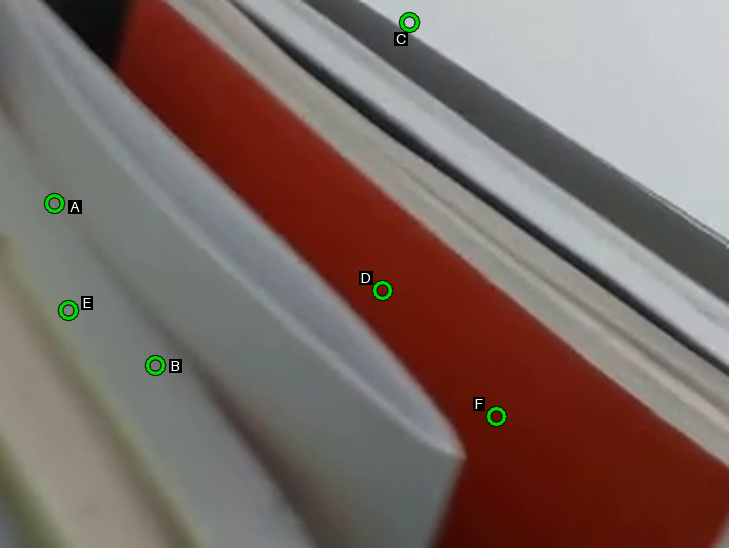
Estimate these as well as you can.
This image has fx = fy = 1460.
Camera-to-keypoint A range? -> 31.8 cm
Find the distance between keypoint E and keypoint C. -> 24.8 cm
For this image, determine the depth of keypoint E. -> 28.7 cm
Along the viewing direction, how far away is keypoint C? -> 50.4 cm
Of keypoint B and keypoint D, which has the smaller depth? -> keypoint B
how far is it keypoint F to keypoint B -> 7.5 cm
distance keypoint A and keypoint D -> 7.4 cm
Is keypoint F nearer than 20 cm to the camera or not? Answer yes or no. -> no
